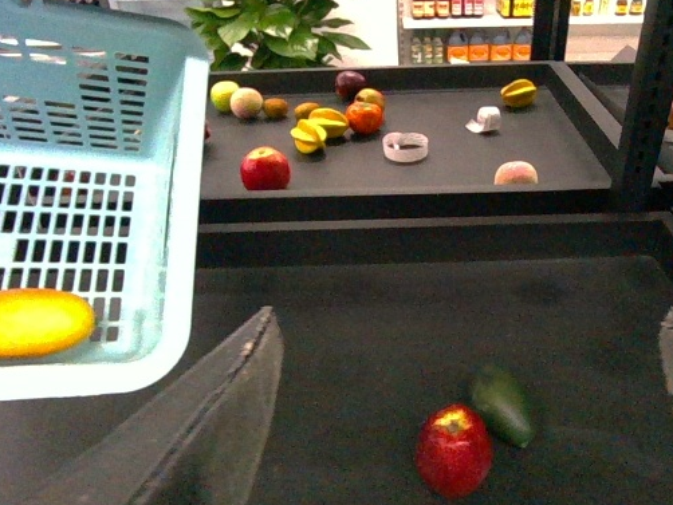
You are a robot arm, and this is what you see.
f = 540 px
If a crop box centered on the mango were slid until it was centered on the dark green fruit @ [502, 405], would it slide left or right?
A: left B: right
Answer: B
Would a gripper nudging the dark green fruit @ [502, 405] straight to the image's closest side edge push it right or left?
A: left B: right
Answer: B
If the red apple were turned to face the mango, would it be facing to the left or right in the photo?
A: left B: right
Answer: A
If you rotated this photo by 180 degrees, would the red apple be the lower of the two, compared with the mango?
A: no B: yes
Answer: A
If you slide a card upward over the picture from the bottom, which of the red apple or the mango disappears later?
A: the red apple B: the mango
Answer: B
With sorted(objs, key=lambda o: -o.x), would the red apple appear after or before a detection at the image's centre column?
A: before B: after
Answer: A
